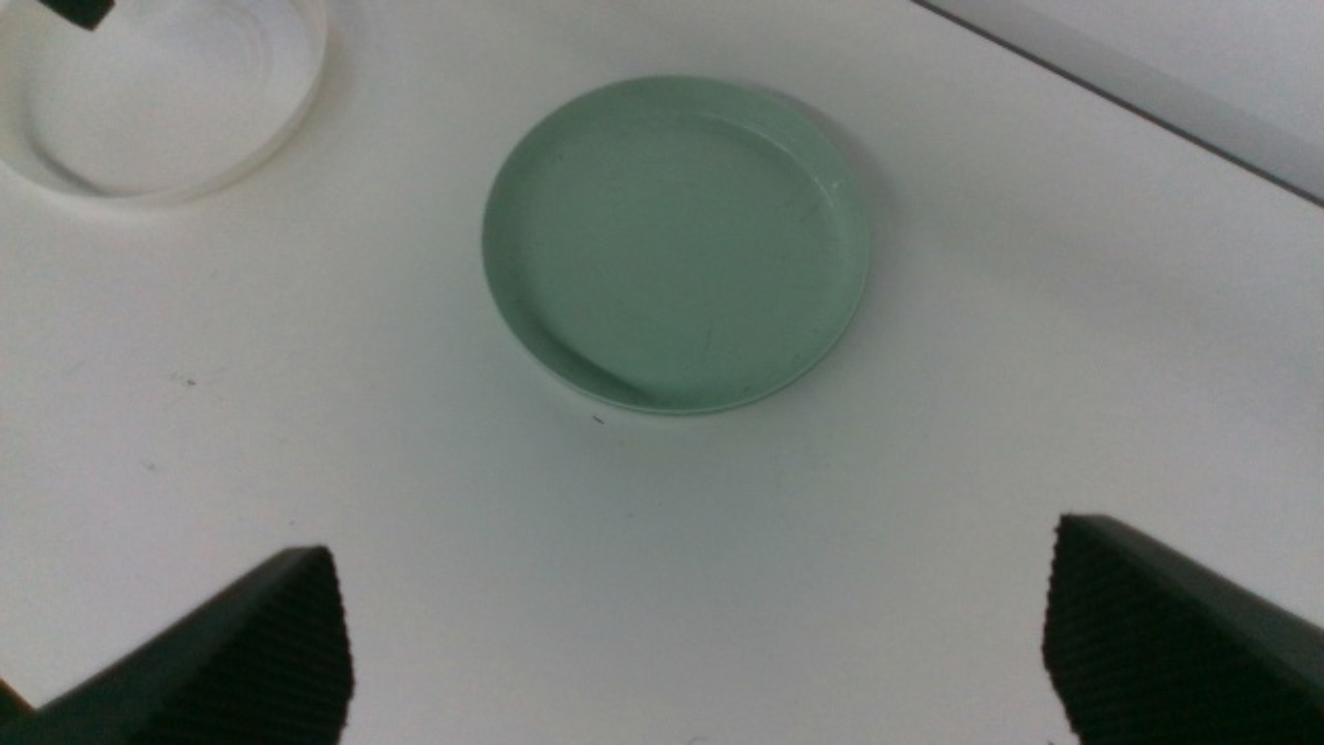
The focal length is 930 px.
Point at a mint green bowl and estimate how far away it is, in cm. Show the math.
Location: (677, 216)
Edges: (485, 245), (869, 245)
Size in pixels = 869 − 485 = 384 px
Real size ≈ 18.8 cm
Depth = focal length × real size ÷ size in pixels = 930 × 18.8 ÷ 384 = 45.5 cm
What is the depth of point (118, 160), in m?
0.48
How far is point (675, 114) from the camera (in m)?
0.49
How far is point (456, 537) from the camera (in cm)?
41.7
